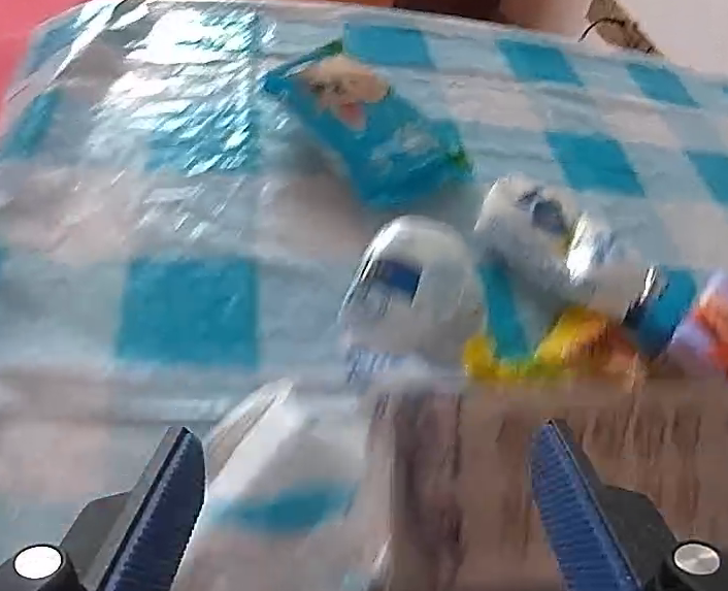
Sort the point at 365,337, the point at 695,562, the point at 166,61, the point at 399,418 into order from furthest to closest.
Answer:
the point at 166,61
the point at 365,337
the point at 399,418
the point at 695,562

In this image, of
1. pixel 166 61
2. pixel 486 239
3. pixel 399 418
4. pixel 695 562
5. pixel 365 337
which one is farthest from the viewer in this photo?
pixel 166 61

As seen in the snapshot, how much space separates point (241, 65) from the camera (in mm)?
363

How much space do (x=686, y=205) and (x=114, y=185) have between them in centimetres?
32.4

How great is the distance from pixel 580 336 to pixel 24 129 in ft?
0.944

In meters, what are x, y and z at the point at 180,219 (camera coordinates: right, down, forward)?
(-0.083, -0.034, 0.278)

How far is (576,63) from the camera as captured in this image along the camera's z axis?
439mm

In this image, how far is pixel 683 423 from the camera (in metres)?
0.167

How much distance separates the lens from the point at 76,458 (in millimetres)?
200

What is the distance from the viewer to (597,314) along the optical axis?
26.4 cm

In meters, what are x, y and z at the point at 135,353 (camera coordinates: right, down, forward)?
(-0.087, 0.022, 0.231)

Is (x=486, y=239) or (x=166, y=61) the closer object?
(x=486, y=239)

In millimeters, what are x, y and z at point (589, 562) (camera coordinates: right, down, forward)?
(34, 40, 84)

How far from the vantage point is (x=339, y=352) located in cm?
24.7

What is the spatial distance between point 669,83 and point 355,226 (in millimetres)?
332

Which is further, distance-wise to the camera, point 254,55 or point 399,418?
point 254,55

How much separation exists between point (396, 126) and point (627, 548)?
0.256 meters

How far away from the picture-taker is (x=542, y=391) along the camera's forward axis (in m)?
0.162

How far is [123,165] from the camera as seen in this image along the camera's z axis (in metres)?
0.292

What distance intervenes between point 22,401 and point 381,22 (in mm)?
348

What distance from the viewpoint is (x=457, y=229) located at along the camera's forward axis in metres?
0.303

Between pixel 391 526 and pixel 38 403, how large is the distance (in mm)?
140
